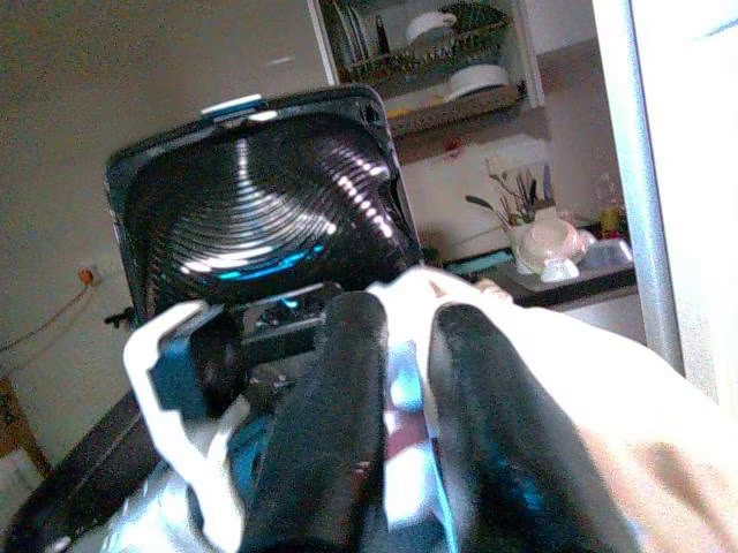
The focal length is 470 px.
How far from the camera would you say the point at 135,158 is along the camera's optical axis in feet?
2.51

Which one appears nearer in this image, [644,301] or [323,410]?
[323,410]

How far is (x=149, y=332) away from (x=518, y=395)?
14.9 centimetres

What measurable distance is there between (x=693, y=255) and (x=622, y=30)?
0.15 m

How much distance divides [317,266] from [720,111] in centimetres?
55.9

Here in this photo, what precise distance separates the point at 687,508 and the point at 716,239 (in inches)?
8.78

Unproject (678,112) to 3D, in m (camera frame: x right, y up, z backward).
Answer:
(0.180, 0.092, -0.263)

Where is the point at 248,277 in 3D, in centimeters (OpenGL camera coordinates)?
(-19.0, -0.8, -74.1)

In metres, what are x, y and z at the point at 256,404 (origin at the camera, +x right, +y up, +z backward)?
(-0.048, -0.058, -0.202)

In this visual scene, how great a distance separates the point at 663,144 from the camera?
0.917 feet

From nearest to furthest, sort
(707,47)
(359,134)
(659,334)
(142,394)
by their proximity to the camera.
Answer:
(142,394) < (707,47) < (659,334) < (359,134)

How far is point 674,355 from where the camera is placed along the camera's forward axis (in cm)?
31.8

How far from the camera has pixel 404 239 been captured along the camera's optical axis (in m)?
0.73

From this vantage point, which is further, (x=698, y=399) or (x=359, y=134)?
(x=359, y=134)

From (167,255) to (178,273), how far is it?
0.04m

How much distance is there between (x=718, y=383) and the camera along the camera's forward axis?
28.5 cm

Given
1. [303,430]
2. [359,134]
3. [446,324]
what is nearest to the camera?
[303,430]

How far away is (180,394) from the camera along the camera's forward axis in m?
0.17

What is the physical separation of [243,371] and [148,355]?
50 mm

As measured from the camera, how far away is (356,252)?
2.348 feet

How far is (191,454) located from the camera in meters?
0.17

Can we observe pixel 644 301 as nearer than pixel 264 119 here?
Yes

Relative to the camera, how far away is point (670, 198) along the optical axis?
0.28 metres
